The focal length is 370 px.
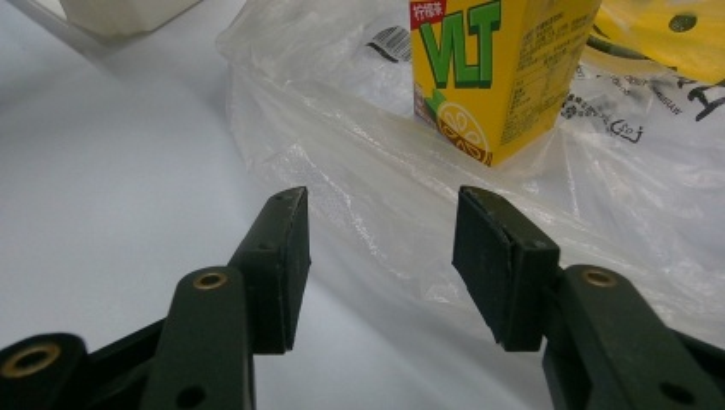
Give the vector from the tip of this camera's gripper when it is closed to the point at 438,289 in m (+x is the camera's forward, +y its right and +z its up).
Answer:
(0.047, 0.024, -0.030)

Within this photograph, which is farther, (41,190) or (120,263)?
(41,190)

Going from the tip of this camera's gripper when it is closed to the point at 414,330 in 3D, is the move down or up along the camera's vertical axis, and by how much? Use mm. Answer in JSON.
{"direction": "down", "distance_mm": 45}

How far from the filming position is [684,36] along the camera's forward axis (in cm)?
20.2

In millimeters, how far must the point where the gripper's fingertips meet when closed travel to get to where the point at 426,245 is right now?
64

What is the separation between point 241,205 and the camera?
7.95 inches

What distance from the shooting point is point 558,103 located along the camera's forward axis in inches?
6.72

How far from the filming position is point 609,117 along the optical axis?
0.591ft

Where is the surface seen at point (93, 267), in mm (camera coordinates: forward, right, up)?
(195, -142, -33)

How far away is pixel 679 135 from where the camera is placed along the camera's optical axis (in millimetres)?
167

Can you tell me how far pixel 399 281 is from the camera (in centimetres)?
16.5

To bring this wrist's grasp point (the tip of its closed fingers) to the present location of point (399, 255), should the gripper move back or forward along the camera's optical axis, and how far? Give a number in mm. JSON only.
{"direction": "forward", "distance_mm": 59}

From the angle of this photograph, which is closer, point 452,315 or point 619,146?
point 452,315

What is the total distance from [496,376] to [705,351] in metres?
0.09

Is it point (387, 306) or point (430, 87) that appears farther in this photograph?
point (430, 87)

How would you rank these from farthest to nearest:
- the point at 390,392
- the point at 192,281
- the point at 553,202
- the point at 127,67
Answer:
the point at 127,67 > the point at 553,202 > the point at 390,392 > the point at 192,281

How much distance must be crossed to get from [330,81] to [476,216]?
0.18 metres

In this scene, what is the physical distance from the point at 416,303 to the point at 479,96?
0.301ft

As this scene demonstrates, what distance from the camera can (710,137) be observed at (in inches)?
6.36

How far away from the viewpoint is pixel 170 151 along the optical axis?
9.31 inches

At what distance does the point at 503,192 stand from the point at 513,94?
0.05m

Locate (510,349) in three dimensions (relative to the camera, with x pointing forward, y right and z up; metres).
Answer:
(0.078, 0.031, -0.031)

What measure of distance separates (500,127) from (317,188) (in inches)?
3.74

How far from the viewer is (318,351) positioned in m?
0.15

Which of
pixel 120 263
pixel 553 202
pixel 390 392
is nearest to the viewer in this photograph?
pixel 390 392

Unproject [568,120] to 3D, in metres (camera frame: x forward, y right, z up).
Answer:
(0.186, 0.104, 0.042)

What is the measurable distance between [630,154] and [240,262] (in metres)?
0.18
